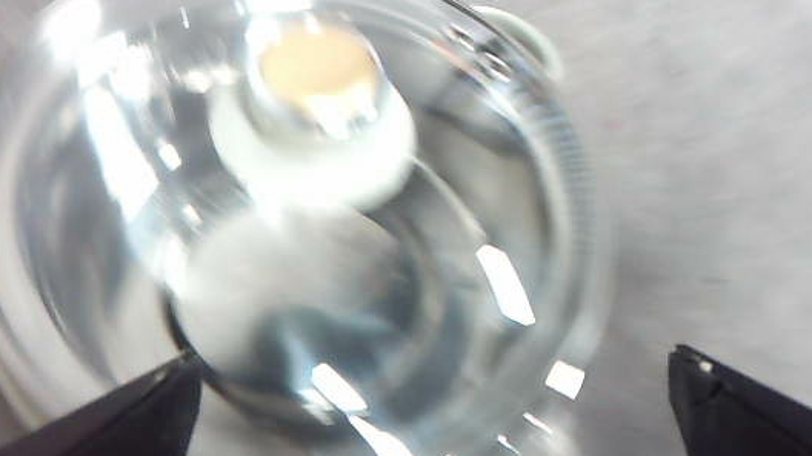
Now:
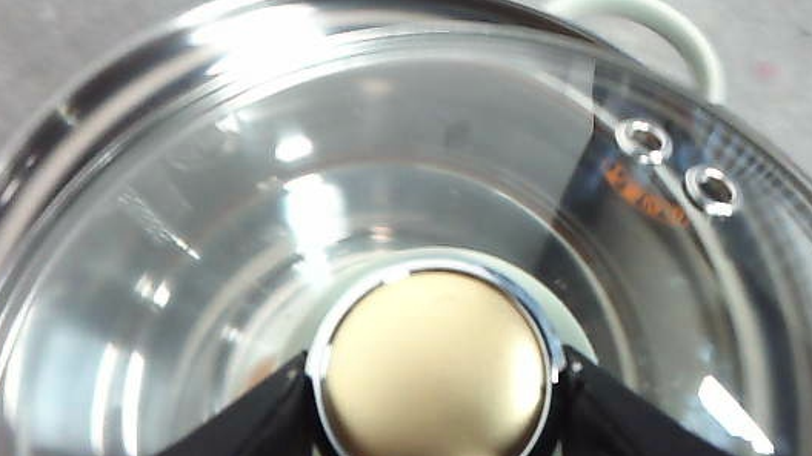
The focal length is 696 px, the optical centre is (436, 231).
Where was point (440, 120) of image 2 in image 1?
hidden
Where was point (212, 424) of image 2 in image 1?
on the gripper
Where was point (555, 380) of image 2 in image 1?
moved
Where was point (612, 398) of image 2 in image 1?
on the gripper
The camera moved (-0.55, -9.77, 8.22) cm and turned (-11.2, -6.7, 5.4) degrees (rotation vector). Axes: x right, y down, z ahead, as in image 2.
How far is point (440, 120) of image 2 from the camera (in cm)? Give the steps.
Match in image 1: hidden, so can't triangulate
Depth ≈ 20.0 cm
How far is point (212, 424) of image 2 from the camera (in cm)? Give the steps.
Match in image 1: it moves with the camera, so can't triangulate
Depth ≈ 10.0 cm
